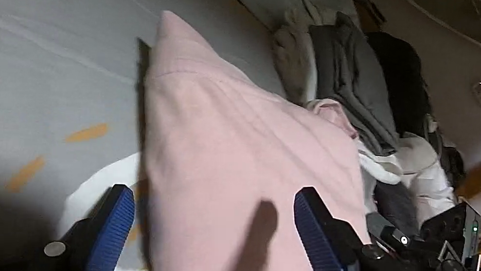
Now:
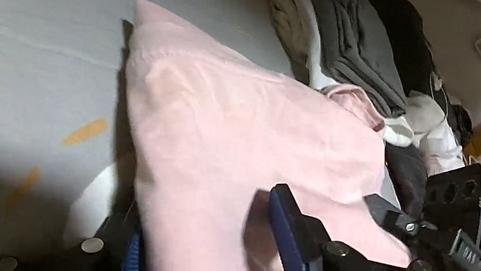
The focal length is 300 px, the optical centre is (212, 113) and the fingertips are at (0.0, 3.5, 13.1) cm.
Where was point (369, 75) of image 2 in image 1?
[361, 112]
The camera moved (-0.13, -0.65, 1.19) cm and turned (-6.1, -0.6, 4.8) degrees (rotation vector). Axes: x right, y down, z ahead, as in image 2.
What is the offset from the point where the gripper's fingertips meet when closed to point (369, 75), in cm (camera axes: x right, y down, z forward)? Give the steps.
In image 1: (361, 112)
Lens distortion: too large to triangulate
Depth by eye ≈ 30.2 cm
Right of the camera ≈ 17.7 cm
Down from the camera ≈ -4.3 cm
From the fingertips = (right, down, depth) - fingertips = (17.7, -4.3, 30.2) - (0.0, 3.5, 13.1) = (17.7, -7.8, 17.1) cm
Is that point where the fingertips would close? no
